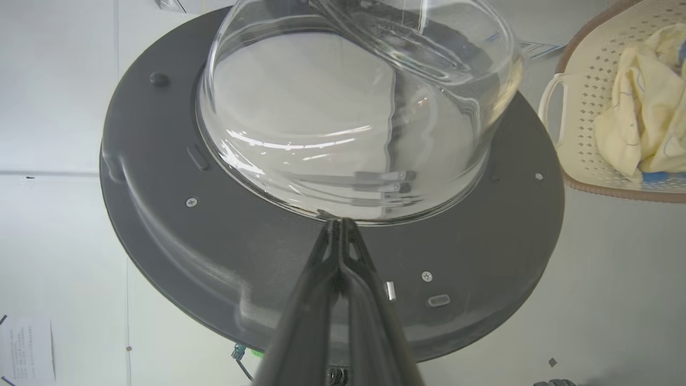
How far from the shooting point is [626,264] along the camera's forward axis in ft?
1.319

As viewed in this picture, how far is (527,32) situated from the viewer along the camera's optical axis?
0.427 metres

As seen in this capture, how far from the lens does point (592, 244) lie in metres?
0.458

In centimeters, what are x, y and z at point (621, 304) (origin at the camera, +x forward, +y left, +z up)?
(40.0, -44.7, -18.2)

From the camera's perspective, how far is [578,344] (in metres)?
0.458

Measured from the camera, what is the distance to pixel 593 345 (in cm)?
43.2

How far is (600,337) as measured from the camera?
424 mm

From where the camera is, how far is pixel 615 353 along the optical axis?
396mm

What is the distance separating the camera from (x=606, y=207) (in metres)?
0.443

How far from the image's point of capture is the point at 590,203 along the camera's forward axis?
473mm
